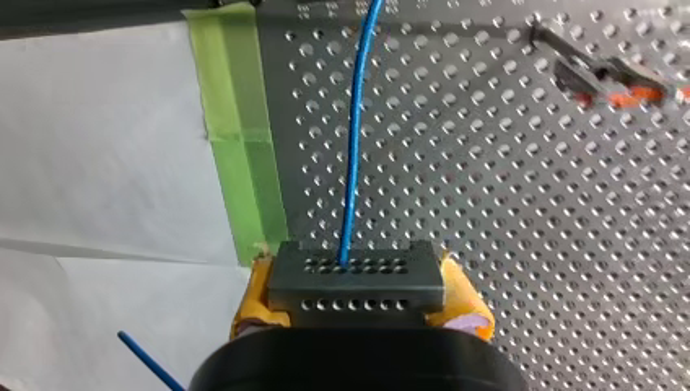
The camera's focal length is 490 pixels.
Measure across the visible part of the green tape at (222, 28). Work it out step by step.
True size ≈ 4.8 cm
Edges: (210, 139), (268, 129)
Apparent size = sqrt((268 - 210)^2 + (139 - 129)^2) = 59 px
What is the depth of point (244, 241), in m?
0.428
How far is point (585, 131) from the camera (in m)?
0.347
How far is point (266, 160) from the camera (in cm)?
38.9
